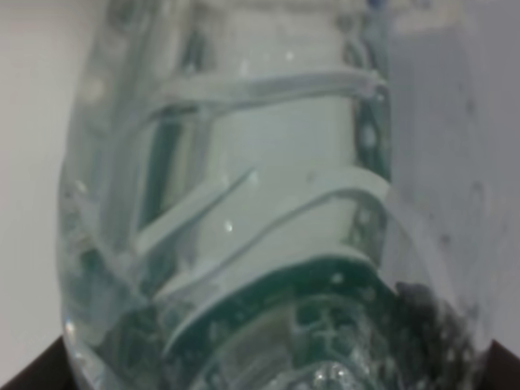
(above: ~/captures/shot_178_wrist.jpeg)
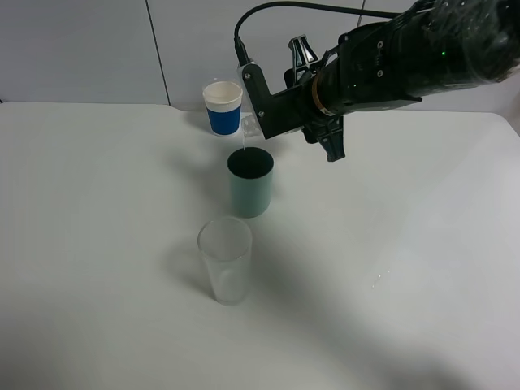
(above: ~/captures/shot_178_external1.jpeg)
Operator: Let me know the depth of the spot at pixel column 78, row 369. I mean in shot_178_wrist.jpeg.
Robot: 0.085 metres
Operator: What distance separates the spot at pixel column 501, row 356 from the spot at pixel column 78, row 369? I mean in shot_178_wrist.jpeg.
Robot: 0.065 metres
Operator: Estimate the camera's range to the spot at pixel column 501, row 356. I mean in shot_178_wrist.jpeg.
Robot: 0.089 metres
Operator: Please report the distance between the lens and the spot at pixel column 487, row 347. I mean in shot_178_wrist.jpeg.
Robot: 0.093 metres
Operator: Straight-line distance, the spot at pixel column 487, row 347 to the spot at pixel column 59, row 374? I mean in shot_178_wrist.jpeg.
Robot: 0.068 metres
